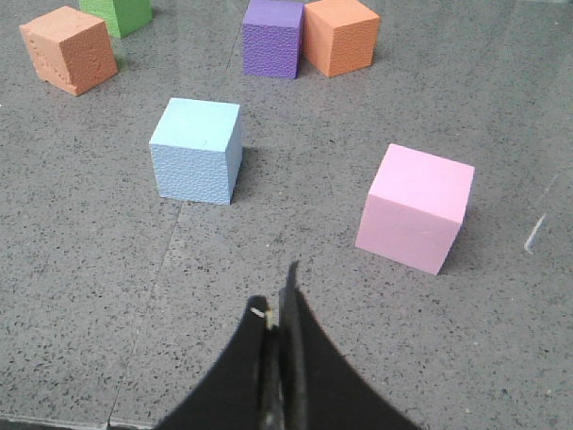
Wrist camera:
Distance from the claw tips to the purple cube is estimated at 0.43 metres.
